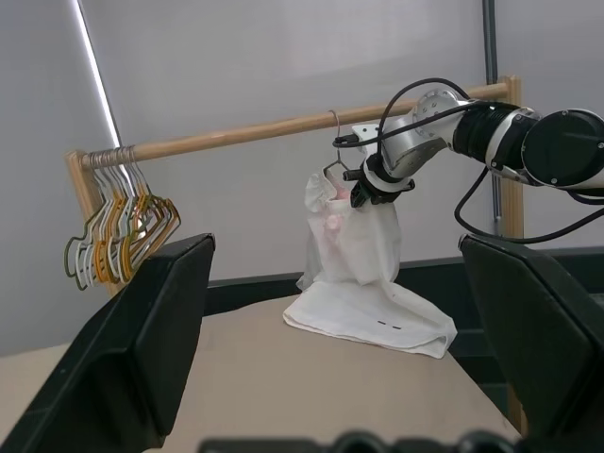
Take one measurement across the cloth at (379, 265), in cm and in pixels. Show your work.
Actual size ~ 20.5 cm
Endpoints: (365, 342), (392, 203)
Size in the image = sqrt((392 - 365)**2 + (342 - 203)**2) = 142 px
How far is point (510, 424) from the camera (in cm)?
33.8
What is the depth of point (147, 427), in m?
0.070
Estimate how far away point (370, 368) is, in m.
0.458
